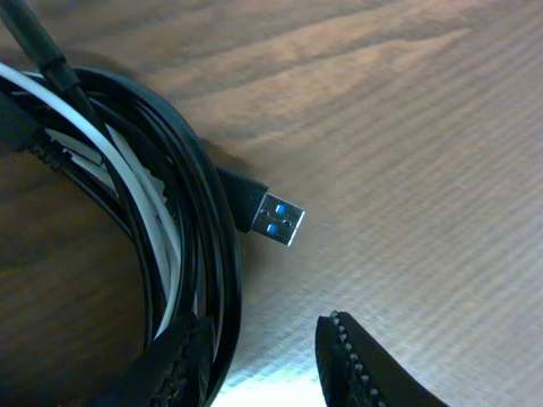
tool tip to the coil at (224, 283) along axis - 0.013 m
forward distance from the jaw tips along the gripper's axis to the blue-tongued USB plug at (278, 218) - 0.036 m
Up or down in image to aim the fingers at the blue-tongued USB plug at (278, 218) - Up
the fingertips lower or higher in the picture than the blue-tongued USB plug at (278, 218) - Lower
